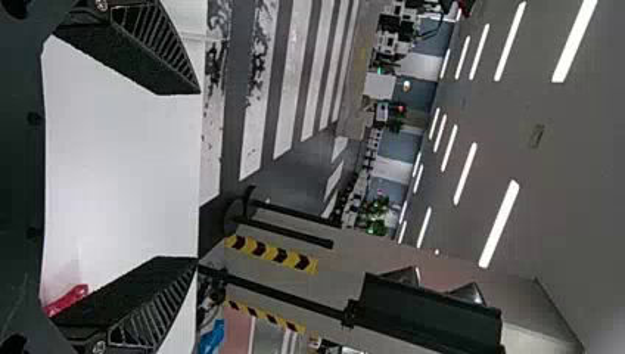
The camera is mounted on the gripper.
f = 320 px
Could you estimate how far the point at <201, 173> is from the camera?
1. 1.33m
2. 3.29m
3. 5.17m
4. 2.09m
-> 4.
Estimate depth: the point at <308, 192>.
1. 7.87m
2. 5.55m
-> 2.
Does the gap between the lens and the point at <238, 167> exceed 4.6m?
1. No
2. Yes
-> 1.
